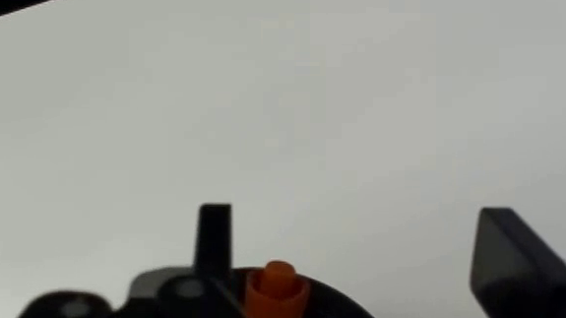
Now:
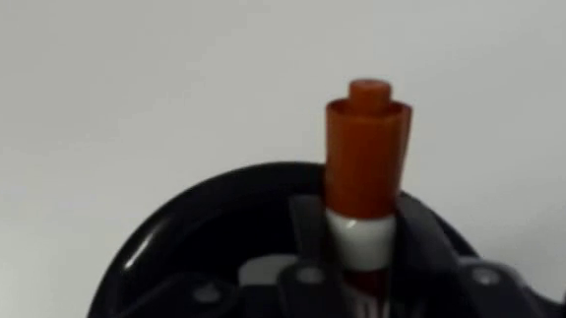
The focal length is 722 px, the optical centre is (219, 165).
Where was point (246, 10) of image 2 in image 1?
[240, 107]
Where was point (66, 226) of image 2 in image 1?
hidden
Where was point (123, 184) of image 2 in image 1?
[121, 264]
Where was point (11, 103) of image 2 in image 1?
[25, 182]
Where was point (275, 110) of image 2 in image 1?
[259, 203]
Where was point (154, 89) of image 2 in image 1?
[153, 176]
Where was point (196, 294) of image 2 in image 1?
on the gripper
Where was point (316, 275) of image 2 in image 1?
on the gripper
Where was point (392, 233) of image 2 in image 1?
on the gripper
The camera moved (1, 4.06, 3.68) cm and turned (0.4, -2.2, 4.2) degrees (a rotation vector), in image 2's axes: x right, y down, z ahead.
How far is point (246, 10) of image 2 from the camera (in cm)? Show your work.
Match in image 1: (240, 107)
Lens distortion: small
Without the rotation = (240, 107) rotated by (-0.4, 2.2, -4.2) degrees = (264, 110)
Shift in y = 110 - 10 = 100 px
Pixels from centre = 110 - 165 = -55 px
Depth = (focal length × move down - pixels from centre × move ahead) / shift = (722 × 4.06 - (-55) × 3.68) / 100 = (2931.32 - (-202.4)) / 100 = 3133.72 / 100 = 31.3 cm
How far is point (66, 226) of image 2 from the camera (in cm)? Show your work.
Match in image 1: hidden, so can't triangulate
Depth by eye ≈ 26.9 cm
